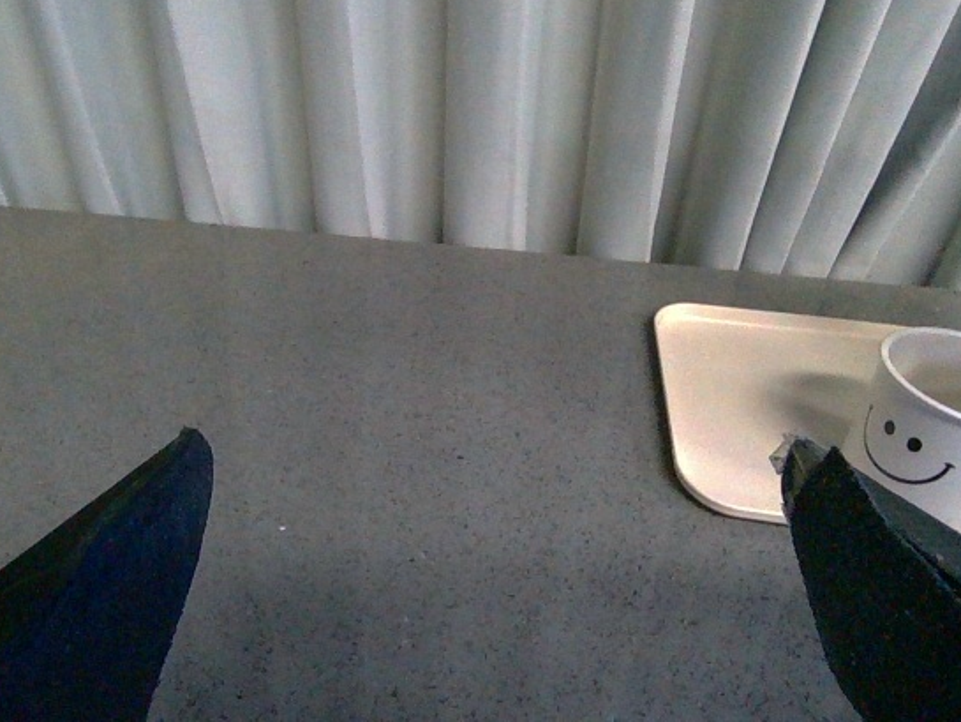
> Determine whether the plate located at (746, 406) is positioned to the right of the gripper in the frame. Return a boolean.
True
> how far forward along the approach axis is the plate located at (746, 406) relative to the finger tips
About 12.4 inches.
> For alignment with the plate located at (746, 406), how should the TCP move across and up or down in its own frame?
Right by 8.5 inches; down by 9.3 inches.
